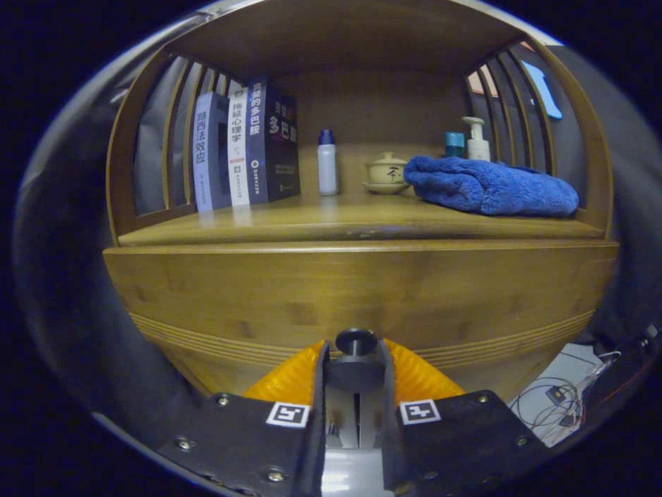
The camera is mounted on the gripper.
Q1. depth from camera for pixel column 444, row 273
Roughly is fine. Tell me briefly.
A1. About 13 cm.

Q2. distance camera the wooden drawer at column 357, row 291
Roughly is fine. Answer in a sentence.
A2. It's about 14 cm away.

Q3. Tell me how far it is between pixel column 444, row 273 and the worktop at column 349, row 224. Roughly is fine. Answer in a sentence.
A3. It's about 7 cm.

